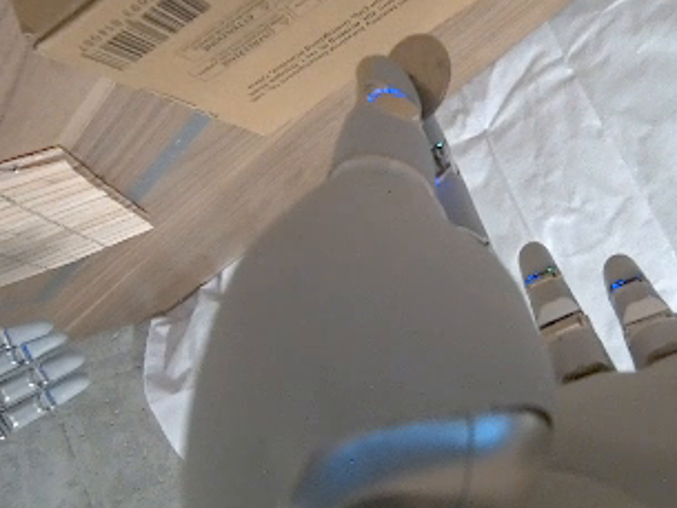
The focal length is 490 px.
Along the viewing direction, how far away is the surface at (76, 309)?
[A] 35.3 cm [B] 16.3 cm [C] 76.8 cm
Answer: C
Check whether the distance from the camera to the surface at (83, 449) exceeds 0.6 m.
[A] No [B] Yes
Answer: B
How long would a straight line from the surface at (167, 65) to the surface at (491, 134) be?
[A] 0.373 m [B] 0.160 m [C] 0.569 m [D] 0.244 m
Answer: A
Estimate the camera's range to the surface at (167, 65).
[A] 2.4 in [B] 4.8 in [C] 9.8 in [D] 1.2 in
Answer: C
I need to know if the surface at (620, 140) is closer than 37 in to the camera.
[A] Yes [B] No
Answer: A
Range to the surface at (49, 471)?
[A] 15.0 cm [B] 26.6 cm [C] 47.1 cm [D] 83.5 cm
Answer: D
